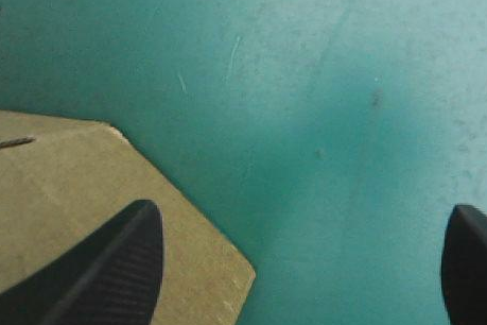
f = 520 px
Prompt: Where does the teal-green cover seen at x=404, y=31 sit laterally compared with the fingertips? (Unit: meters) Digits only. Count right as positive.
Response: 0.048

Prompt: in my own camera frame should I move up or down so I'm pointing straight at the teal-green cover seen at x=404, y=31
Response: up

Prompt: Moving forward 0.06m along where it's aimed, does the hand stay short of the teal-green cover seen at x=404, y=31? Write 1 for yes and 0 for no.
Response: 1

